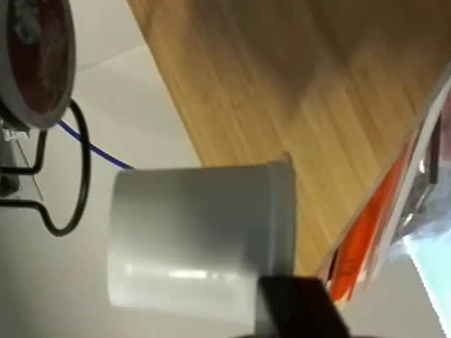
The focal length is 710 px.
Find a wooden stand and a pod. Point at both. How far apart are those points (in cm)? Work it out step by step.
Wooden stand: pixel (270, 121), depth ≈ 29.1 cm
Pod: pixel (188, 239), depth ≈ 17.8 cm
Offset across the image ≈ 6.3 cm
Depth offset = 29.1 − 17.8 = 11.3 cm
Total distance = √(offset across the image² + depth offset²) = √(6.3² + 11.3²) = 12.9 cm
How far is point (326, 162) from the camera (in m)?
0.274
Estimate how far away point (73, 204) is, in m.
0.913
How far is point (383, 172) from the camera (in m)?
0.255
